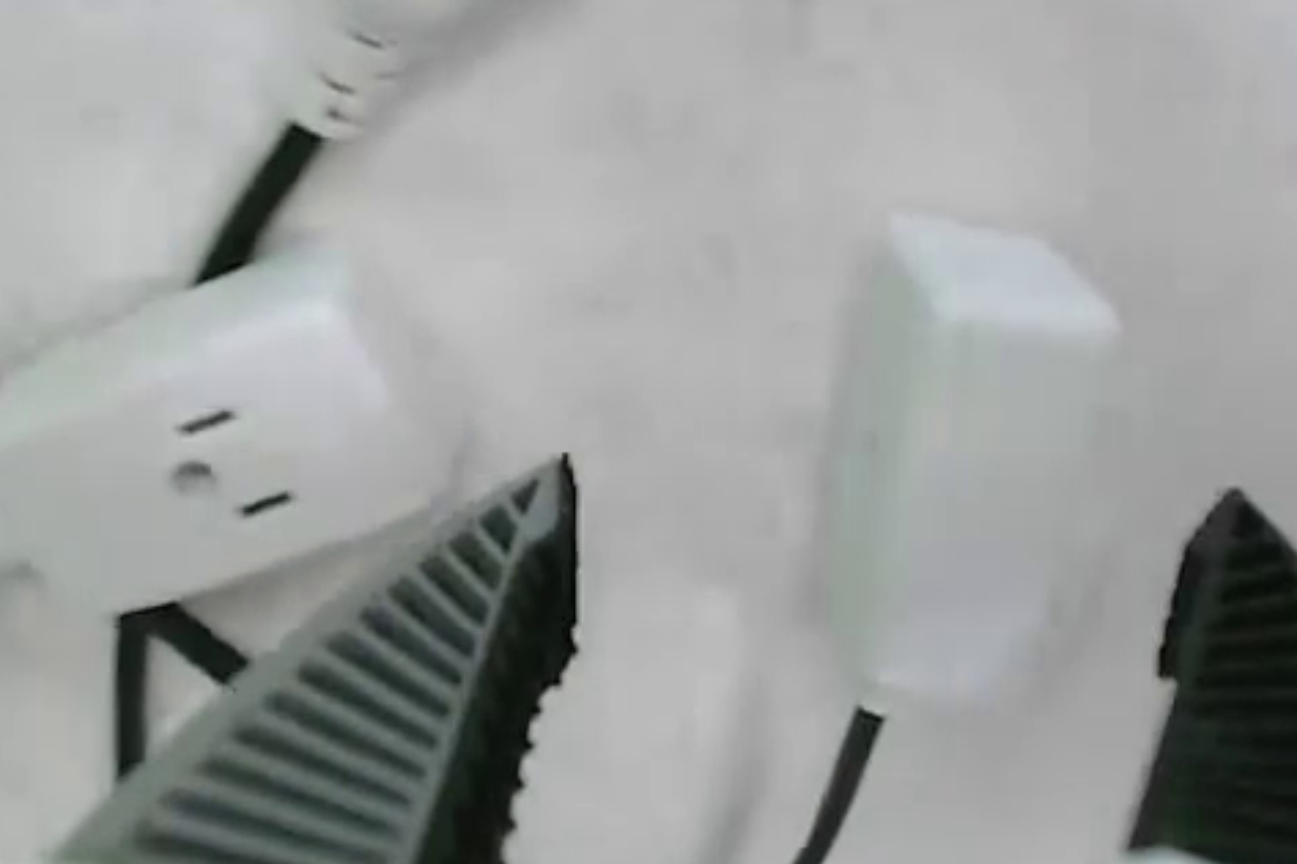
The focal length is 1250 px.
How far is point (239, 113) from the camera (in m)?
0.131
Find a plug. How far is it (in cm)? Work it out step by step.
Location: (256, 421)
Edge pixels: (139, 312), (237, 577)
Apparent span = sqrt((237 - 139)**2 + (577 - 312)**2) = 283 px
Actual span ~ 3.0 cm
Depth = focal length * actual span / apparent span = 1250 * 3.0 / 283 = 13.3 cm
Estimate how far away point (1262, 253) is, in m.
0.137
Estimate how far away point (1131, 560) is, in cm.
15.5
